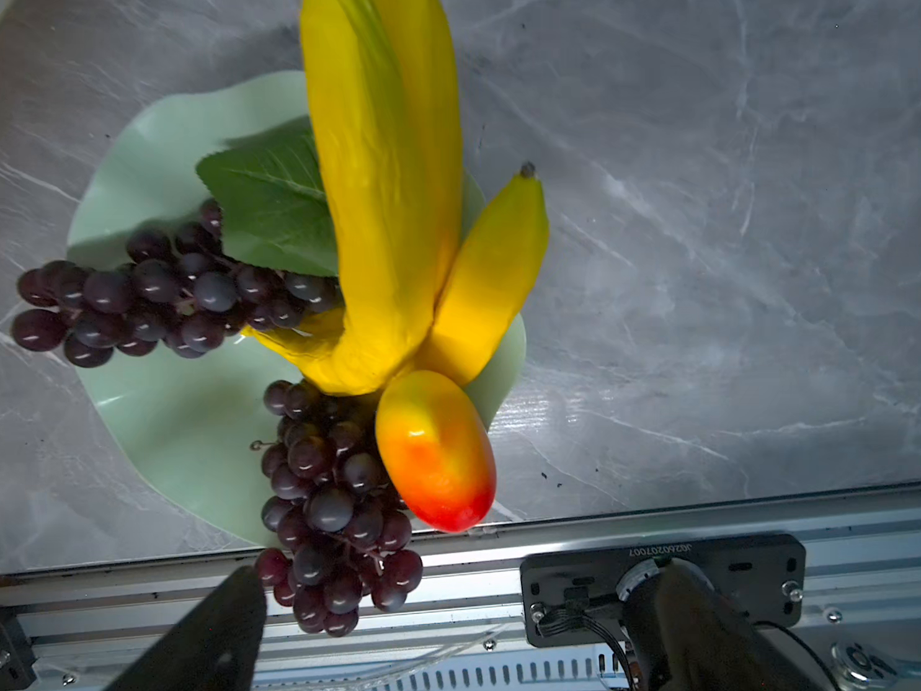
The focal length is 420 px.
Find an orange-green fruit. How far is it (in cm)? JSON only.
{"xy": [433, 442], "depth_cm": 16.2}
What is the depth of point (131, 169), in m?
0.19
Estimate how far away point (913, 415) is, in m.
0.27
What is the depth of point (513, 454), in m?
0.29
